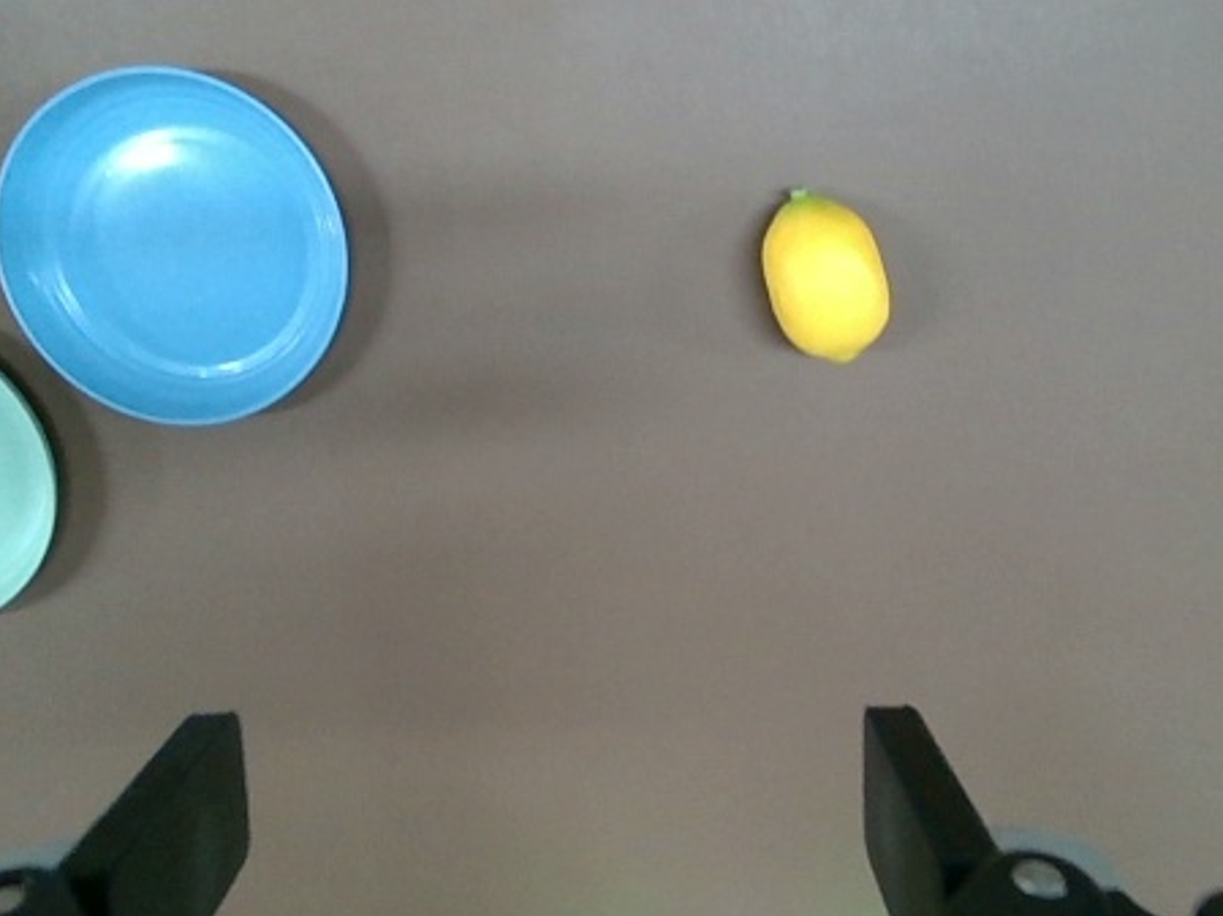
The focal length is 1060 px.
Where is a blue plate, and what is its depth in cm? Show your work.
Pixel: (169, 240)
Opposite edges: (36, 112), (303, 379)
Size in pixels = sqrt((303 - 36)^2 + (379 - 112)^2) = 378 px
True size ≈ 20.4 cm
Depth = focal length * true size / size in pixels = 1060 * 20.4 / 378 = 57.2 cm
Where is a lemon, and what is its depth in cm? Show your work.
Pixel: (827, 284)
Opposite edges: (800, 192), (848, 360)
Size in pixels = sqrt((848 - 800)^2 + (360 - 192)^2) = 175 px
True size ≈ 9.1 cm
Depth = focal length * true size / size in pixels = 1060 * 9.1 / 175 = 55.1 cm
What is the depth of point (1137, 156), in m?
0.562
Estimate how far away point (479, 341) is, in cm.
60.7
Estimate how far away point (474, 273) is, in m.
0.598
